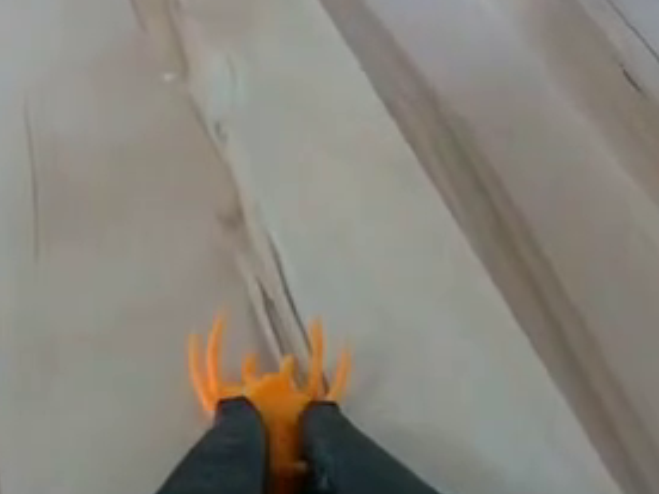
Query: Compute the depth of the surface at (445,316) in camera coordinates.
Result: 10.9 centimetres.
Query: Based on this photo, what's the distance between the surface at (445,316) and the surface at (392,297)?
Result: 0.8 centimetres.
Query: Compared with the surface at (392,297), is the surface at (333,488) closer to the camera? Answer yes or no.
Result: Yes.
Query: Looking at this photo, what's the depth of the surface at (318,411)?
Result: 9.5 centimetres.
Query: What's the depth of the surface at (192,452) in this frame?
Result: 8.4 centimetres.
